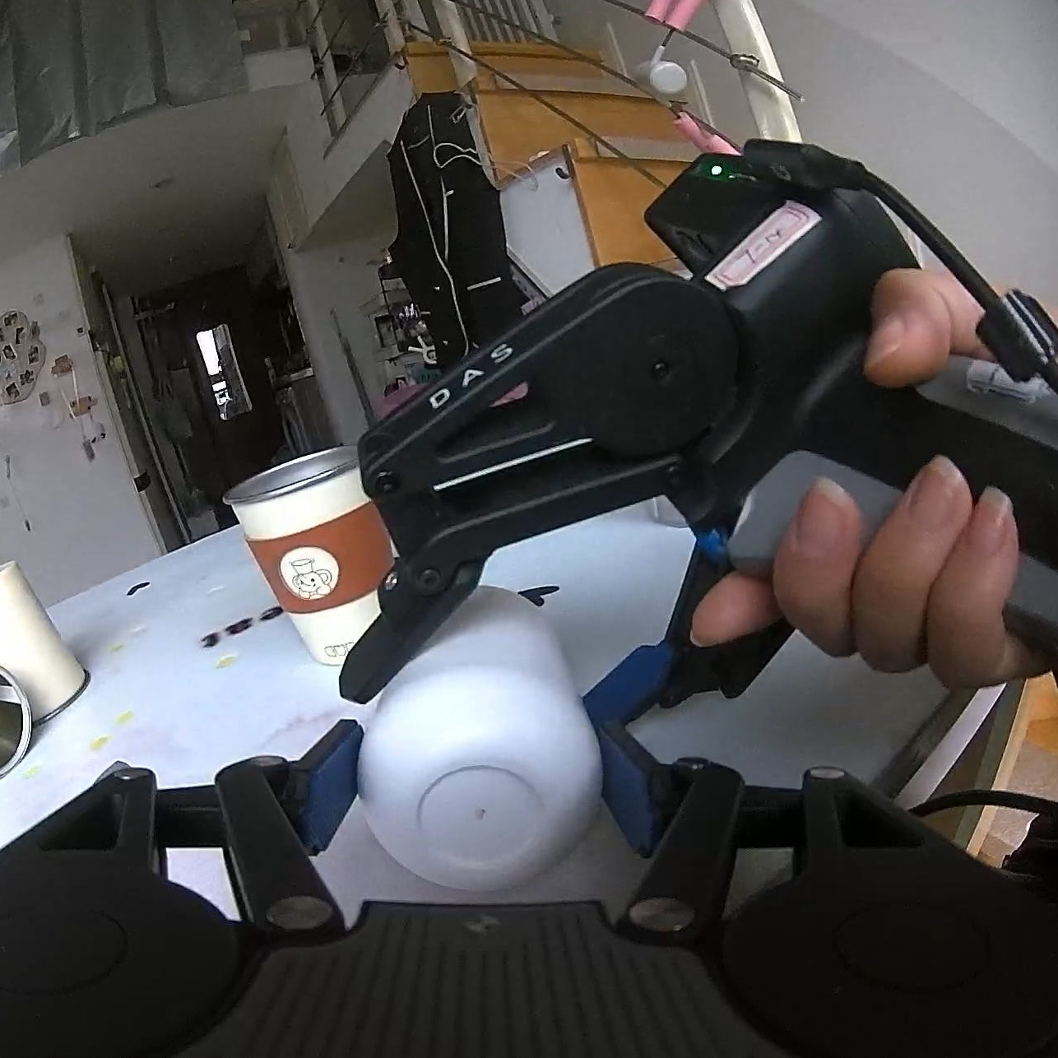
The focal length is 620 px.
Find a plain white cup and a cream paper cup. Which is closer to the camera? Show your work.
Plain white cup: pixel (480, 758), depth ≈ 11.8 cm
Cream paper cup: pixel (9, 628), depth ≈ 31.9 cm
Depths: 11.8 < 31.9
Closer: plain white cup
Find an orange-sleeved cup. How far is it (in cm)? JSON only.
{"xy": [315, 535], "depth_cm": 27.6}
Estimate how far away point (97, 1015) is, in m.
0.04
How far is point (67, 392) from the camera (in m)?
2.14
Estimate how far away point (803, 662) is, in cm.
22.3
